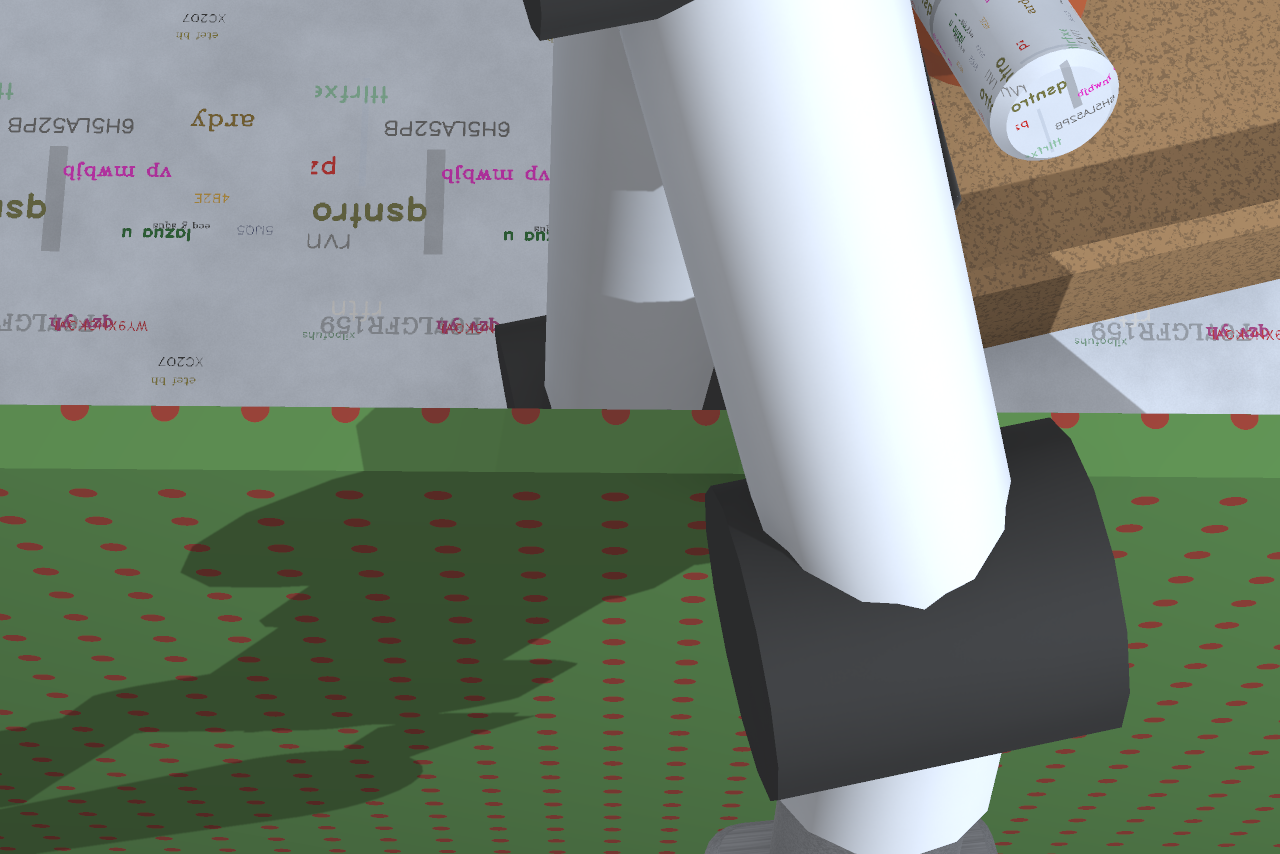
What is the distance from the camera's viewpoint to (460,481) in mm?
805

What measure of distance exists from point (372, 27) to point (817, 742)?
31.50 inches

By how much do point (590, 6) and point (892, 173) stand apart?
90 millimetres

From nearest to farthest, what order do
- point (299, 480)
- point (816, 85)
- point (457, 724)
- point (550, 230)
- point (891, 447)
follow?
1. point (816, 85)
2. point (891, 447)
3. point (299, 480)
4. point (550, 230)
5. point (457, 724)

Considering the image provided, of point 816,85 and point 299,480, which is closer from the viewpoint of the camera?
point 816,85

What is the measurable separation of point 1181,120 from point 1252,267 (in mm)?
100

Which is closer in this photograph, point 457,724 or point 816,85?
point 816,85

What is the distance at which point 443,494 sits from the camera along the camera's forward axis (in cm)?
81.6

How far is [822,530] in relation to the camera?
698 mm

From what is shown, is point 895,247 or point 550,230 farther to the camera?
point 550,230

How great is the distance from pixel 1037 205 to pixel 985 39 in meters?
0.126

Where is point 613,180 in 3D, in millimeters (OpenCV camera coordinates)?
(-8, -71, 784)

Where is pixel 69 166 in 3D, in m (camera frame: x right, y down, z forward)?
(-0.296, -0.135, 1.404)

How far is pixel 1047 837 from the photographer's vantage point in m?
1.281

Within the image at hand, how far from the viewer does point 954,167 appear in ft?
4.614

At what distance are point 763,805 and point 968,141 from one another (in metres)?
0.390

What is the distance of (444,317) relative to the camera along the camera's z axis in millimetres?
1377

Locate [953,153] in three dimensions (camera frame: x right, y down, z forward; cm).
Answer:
(16.3, -14.2, 140.9)

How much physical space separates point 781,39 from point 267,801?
68.7cm

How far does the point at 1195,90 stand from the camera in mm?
1423

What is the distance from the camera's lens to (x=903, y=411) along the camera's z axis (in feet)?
2.211

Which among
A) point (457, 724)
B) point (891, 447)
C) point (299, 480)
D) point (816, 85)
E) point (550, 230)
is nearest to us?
point (816, 85)

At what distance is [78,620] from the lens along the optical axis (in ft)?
3.100
